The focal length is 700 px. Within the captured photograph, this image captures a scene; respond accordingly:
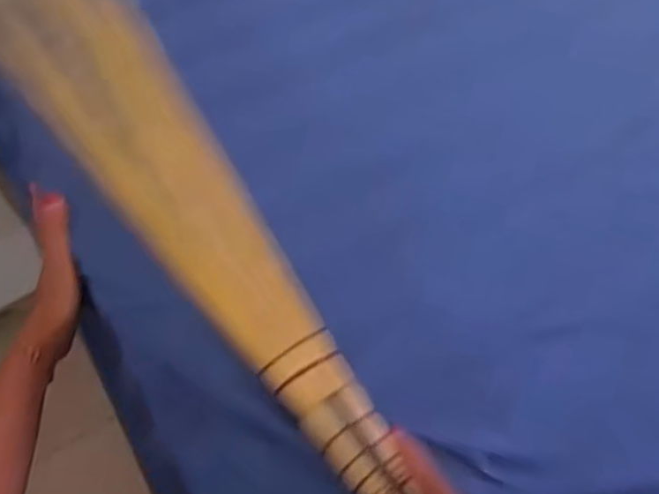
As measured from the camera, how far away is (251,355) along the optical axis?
1.649 feet

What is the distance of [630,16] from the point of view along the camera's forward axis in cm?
65.9

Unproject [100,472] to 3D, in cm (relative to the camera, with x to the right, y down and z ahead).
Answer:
(-41.1, 39.3, 125.3)

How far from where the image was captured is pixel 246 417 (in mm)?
500

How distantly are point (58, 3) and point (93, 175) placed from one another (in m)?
0.176

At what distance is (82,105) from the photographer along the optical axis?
0.578 meters

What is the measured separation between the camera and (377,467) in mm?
472

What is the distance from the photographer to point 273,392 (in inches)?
19.53

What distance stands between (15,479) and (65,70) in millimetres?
333

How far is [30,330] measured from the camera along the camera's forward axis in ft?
1.811

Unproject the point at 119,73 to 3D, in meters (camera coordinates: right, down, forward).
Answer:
(-0.186, -0.153, 0.591)

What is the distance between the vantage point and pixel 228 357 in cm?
51.1

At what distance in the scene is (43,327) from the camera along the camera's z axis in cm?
55.3

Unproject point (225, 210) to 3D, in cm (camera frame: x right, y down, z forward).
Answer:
(-8.5, -3.0, 55.1)
